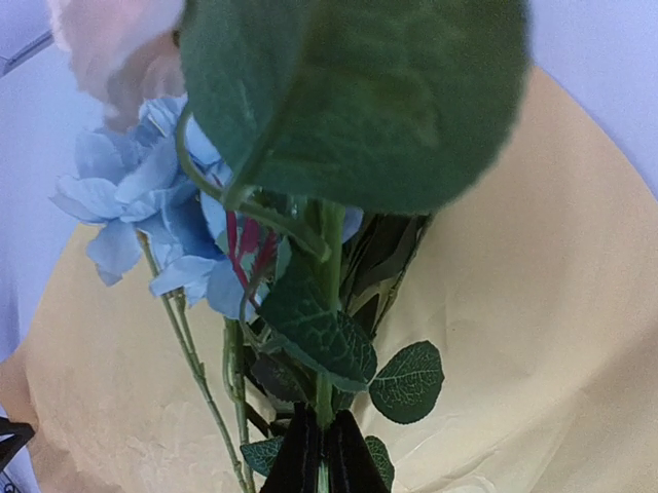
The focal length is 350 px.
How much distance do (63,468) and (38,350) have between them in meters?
0.145

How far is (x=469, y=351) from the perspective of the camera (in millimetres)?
145

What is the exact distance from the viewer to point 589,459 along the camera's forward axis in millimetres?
120

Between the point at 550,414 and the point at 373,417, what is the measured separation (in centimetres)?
8.7

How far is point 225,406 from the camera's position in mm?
188

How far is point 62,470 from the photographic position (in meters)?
0.272

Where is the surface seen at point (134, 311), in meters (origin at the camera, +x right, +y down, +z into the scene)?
(-0.126, 0.044, 0.213)

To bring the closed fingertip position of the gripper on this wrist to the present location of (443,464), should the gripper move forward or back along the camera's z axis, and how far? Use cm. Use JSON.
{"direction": "forward", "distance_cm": 5.3}

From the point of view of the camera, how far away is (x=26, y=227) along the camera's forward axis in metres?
0.282

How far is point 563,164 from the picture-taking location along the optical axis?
13.0 cm

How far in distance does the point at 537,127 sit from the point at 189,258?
6.07 inches

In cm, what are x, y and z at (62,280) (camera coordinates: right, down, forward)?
(-22.4, 2.9, 24.9)

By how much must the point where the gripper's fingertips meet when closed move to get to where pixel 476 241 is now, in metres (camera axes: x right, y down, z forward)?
(0.065, -0.053, 0.051)

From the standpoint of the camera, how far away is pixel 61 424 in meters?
0.263

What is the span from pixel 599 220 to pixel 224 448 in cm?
23.9

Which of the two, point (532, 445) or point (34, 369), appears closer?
point (532, 445)

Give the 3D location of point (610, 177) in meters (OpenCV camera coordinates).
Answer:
(0.131, -0.032, 0.122)

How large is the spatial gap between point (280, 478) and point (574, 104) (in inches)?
7.16

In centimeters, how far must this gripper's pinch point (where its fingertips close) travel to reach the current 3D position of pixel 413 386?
3.0

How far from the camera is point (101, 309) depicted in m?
0.228

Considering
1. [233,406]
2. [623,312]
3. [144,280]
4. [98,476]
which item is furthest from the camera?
[98,476]

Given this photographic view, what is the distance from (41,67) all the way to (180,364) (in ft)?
1.281

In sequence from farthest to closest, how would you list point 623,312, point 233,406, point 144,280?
point 144,280 → point 233,406 → point 623,312

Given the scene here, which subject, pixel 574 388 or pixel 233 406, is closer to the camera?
pixel 574 388

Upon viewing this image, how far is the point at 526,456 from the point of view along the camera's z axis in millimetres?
132

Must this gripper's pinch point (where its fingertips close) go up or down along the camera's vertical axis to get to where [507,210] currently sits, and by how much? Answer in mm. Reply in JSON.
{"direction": "up", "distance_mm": 67}

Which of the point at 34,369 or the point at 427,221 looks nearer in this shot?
the point at 427,221
